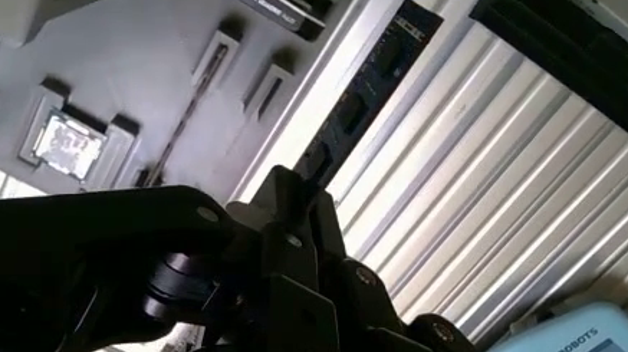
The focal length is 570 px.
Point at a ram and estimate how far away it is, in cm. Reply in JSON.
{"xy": [364, 92], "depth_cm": 14.2}
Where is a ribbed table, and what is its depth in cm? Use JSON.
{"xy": [500, 186], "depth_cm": 38.3}
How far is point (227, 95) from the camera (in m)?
0.348
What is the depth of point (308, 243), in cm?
12.0
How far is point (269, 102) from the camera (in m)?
0.331
